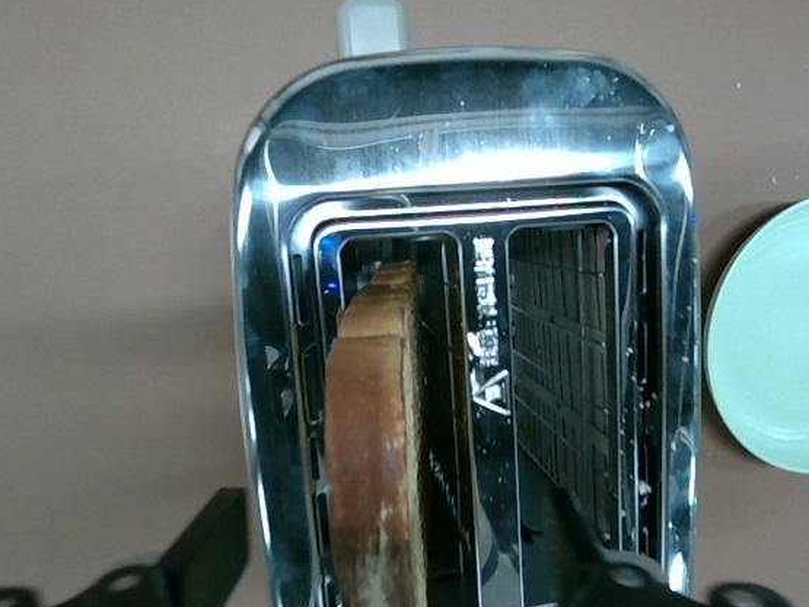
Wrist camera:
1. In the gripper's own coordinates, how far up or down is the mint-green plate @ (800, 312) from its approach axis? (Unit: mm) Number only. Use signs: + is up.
+25
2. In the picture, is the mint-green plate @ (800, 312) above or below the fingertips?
above
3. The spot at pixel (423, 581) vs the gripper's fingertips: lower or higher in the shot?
lower
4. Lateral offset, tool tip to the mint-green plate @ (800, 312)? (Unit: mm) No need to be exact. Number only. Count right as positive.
+277
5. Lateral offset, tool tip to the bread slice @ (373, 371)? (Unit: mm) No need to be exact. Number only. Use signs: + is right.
-4
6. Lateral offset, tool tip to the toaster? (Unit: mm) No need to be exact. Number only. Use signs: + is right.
+38
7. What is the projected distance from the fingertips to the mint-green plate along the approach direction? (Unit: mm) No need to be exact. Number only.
244
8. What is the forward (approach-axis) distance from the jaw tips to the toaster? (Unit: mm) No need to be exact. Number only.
18
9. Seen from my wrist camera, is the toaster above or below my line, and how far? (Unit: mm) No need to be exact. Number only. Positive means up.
+97
